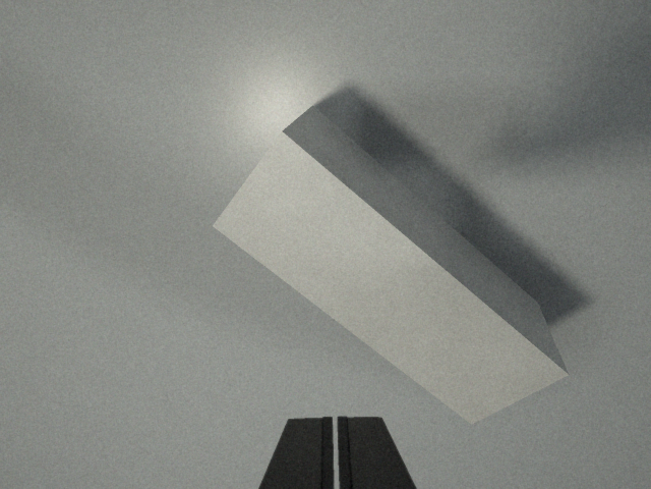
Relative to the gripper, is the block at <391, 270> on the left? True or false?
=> False
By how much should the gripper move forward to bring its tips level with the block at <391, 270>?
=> Looks like 7.2 centimeters.
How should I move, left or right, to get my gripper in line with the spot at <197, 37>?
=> Should be left.
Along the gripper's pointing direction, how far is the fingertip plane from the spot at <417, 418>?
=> 13.7 centimeters forward.
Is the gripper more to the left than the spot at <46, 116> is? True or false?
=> False
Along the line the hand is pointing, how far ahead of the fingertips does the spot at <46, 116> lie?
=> About 14.2 centimeters along the axis.
